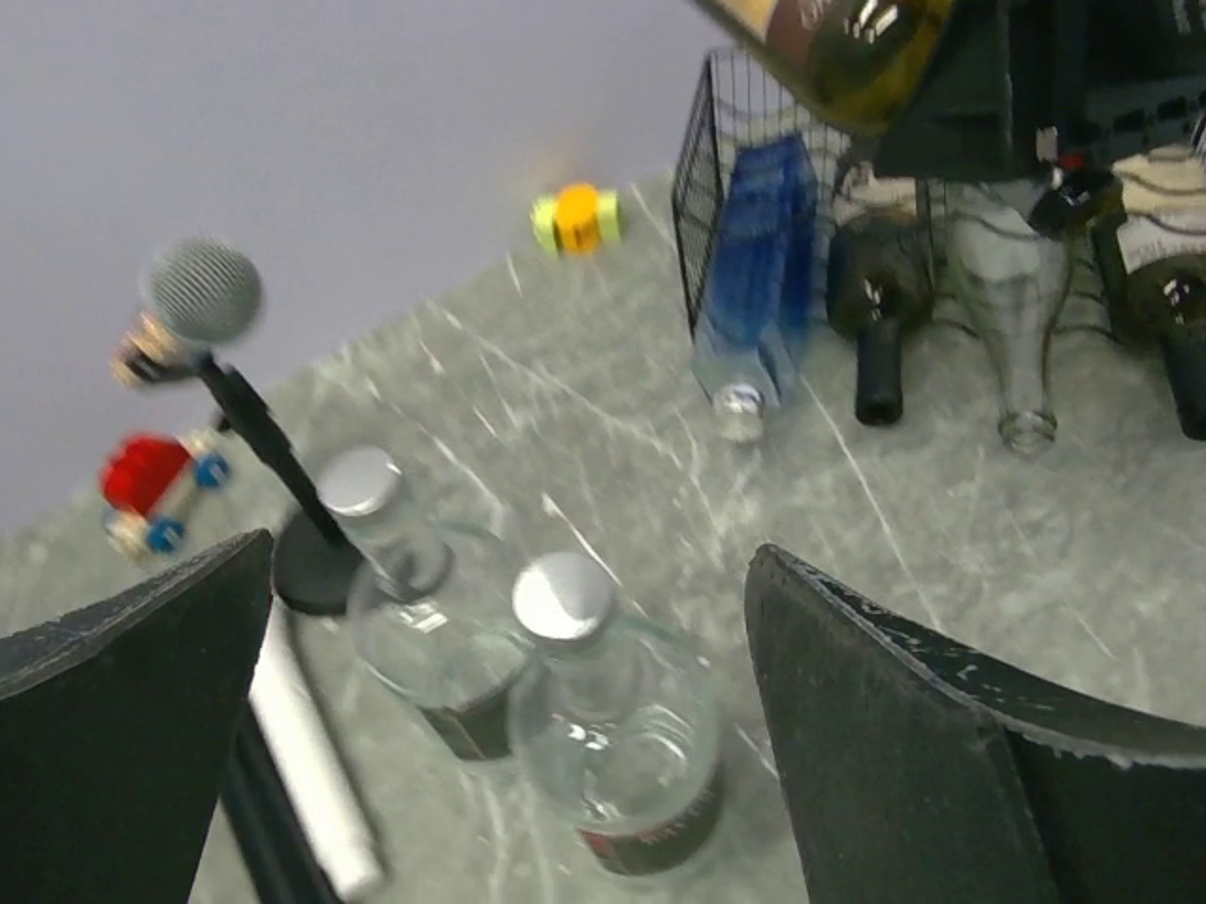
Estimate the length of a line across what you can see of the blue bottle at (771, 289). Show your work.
True span ≈ 7.9 cm
Edges: (709, 276), (809, 297)
Span in the image = sqrt((809 - 709)^2 + (297 - 276)^2) = 102 px
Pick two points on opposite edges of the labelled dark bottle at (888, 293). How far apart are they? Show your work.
True span ≈ 6.9 cm
Edges: (828, 293), (931, 293)
Span in the image = 931 - 828 = 103 px
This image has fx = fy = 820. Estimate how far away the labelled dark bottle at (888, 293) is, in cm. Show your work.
Distance = focal length * true span / span in the image = 820 * 6.9 / 103 = 54.9 cm
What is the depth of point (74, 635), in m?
0.094
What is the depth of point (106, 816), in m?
0.093
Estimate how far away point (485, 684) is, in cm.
39.5
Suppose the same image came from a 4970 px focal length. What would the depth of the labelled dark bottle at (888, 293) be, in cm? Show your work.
Distance = focal length * true span / span in the image = 4970 * 6.9 / 103 = 332.9 cm
